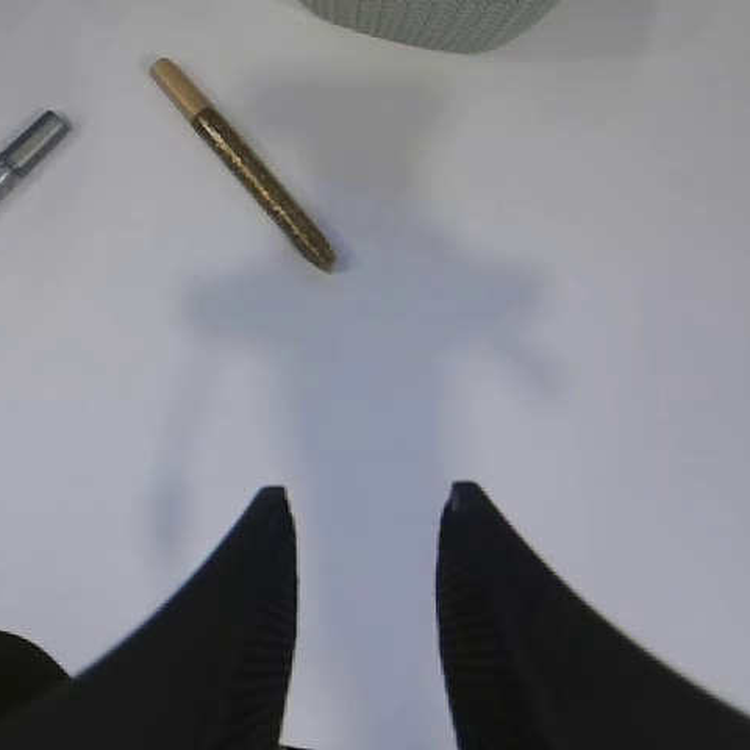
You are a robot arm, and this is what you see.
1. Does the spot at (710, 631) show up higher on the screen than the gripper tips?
No
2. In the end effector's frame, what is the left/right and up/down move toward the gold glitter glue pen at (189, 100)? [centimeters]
Left by 7.8 cm, then up by 2.8 cm
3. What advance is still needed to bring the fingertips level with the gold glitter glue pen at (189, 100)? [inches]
11.3 in
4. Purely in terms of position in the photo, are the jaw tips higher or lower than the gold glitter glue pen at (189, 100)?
Lower
